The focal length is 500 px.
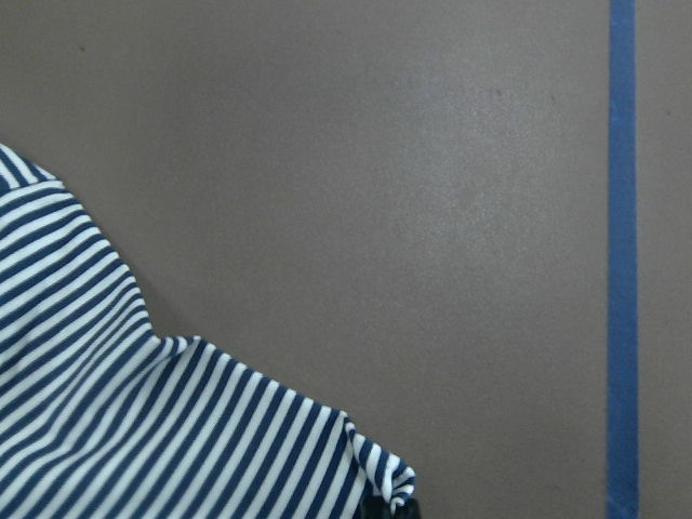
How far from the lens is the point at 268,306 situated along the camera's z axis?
17.5cm

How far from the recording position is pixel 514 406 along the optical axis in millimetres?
165

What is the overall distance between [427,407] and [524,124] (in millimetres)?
114

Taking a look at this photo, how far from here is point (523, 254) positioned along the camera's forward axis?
0.590 feet

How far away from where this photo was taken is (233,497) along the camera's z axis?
152 millimetres

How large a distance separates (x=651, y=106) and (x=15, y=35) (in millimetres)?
260

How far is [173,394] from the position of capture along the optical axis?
162 millimetres

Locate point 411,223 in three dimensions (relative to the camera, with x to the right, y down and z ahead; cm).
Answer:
(2.3, -1.3, 18.3)

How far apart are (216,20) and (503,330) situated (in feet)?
0.554

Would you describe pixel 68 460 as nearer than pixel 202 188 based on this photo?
Yes

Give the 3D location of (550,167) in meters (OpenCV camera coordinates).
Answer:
(0.077, -0.035, 0.190)

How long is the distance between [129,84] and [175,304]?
9.3cm

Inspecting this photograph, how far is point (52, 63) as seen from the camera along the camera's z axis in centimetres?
20.2

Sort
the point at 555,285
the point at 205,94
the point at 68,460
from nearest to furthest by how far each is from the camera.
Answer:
the point at 68,460 → the point at 555,285 → the point at 205,94

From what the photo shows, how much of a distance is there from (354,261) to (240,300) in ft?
0.139

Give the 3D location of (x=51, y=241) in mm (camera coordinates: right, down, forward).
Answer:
(-102, -6, 172)

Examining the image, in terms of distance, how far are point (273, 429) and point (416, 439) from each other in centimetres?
4.7

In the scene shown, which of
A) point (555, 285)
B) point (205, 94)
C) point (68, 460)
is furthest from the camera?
point (205, 94)

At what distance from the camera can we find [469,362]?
6.66 inches

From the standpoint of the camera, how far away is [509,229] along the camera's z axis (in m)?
0.183

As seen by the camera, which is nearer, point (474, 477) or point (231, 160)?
point (474, 477)

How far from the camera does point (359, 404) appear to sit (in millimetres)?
165

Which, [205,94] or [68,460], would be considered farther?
[205,94]
